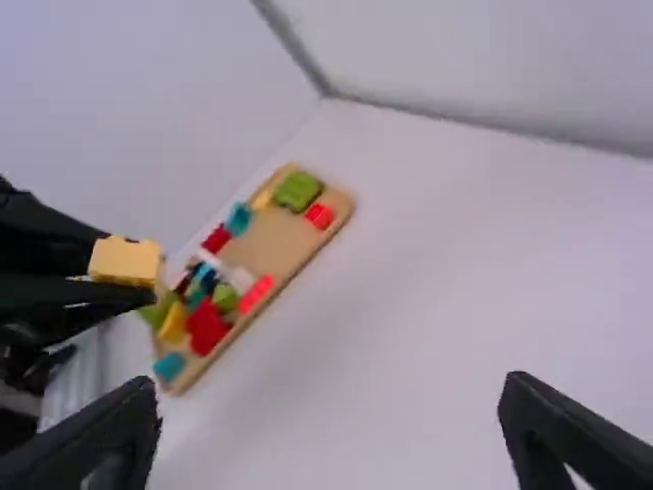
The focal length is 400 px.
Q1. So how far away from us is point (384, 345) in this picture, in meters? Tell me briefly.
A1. Point (384, 345) sits 0.396 m from the camera.

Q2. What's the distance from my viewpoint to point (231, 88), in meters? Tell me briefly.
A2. Point (231, 88) appears at a camera distance of 0.779 m.

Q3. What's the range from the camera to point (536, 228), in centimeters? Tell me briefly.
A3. Along the camera's viewing axis, point (536, 228) is 37.3 cm out.

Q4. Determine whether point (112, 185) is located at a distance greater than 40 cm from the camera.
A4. Yep

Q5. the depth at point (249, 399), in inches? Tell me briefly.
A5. Measured from the camera, point (249, 399) is 18.1 in away.

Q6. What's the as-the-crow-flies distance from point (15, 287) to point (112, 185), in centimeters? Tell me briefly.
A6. A straight line from point (15, 287) to point (112, 185) would be 62.3 cm long.

